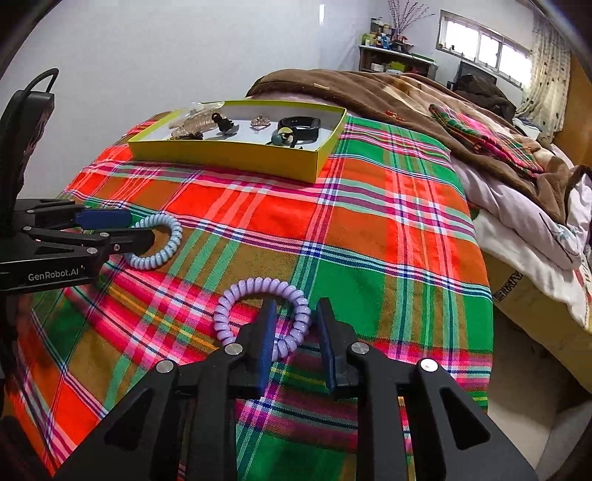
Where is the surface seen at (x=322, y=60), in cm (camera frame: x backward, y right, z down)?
(-131.2, 22.2, -146.3)

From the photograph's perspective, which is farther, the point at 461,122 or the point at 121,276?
the point at 461,122

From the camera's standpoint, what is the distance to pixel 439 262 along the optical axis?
143mm

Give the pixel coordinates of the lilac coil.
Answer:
(259, 310)

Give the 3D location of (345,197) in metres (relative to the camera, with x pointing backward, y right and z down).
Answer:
(-0.187, 0.044, -0.043)

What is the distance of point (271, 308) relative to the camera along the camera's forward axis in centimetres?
10.6

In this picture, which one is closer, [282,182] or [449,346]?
[449,346]

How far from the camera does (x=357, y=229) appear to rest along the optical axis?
0.162 m

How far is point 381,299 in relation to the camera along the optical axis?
0.420 ft

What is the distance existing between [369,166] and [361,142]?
0.060m

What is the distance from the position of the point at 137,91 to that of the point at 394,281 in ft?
3.634

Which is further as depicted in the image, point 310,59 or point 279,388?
point 310,59

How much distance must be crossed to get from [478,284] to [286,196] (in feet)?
0.565

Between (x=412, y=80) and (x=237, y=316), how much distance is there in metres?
1.190

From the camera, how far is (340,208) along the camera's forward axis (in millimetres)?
177

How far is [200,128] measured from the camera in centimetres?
28.0

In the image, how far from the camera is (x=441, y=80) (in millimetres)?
1315

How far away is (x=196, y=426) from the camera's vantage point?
1.61 inches
